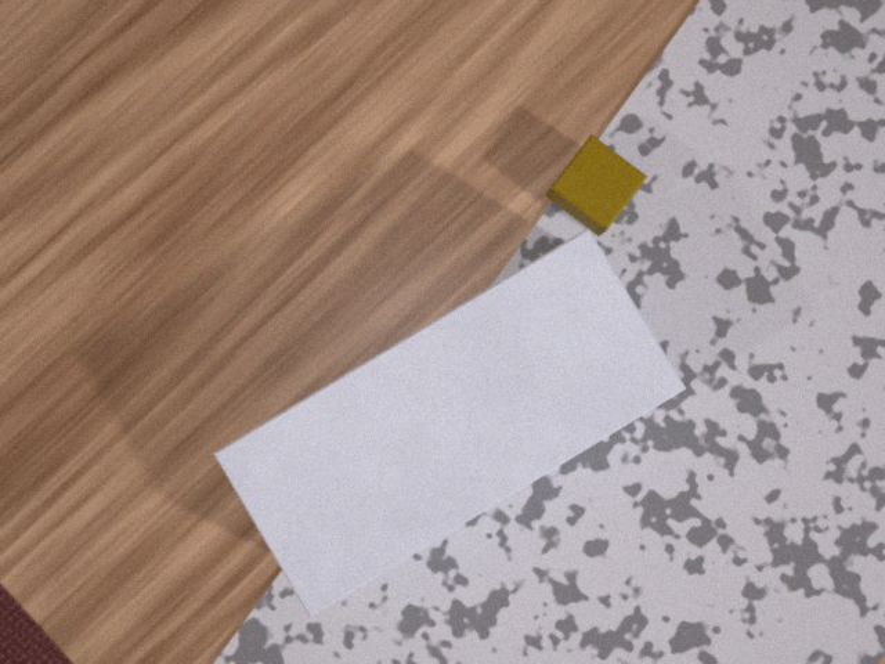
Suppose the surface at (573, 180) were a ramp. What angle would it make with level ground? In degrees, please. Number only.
0
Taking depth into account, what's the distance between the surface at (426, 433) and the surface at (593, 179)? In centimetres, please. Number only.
11
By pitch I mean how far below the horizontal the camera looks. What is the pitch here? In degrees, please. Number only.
88
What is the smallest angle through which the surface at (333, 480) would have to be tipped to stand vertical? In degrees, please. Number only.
90
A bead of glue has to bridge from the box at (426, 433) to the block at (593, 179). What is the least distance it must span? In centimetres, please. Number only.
1
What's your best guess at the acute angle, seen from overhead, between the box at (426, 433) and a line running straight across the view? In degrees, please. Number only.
31
